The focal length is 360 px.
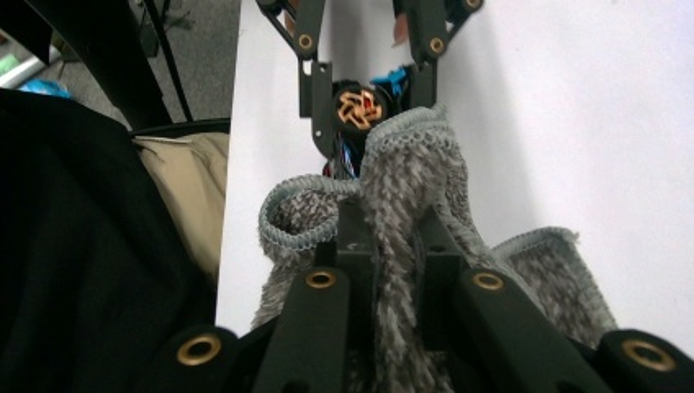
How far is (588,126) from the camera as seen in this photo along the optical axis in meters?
0.20

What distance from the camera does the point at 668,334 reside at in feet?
0.53

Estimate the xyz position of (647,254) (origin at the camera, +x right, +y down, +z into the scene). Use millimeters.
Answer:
(149, 29, 175)

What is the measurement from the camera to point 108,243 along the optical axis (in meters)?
0.25

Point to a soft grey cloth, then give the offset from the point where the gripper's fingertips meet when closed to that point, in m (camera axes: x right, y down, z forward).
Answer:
[408,180], offset (0.006, -0.010, -0.028)

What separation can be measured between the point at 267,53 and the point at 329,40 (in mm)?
42

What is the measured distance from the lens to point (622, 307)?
167 millimetres

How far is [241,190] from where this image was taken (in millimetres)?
198

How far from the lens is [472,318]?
0.202 ft

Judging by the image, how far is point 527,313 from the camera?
6.0cm

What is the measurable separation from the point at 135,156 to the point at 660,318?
14.01 inches

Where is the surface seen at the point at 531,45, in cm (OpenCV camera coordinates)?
(11.9, -9.7, 22.7)

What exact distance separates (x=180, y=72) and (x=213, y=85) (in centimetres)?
12.6

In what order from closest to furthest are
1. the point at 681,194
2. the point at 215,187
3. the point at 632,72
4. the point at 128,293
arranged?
the point at 681,194 < the point at 632,72 < the point at 128,293 < the point at 215,187

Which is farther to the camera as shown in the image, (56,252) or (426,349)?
(56,252)

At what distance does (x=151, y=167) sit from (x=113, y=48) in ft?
0.53

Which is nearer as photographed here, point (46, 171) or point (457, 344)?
point (457, 344)

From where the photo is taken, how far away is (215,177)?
310mm
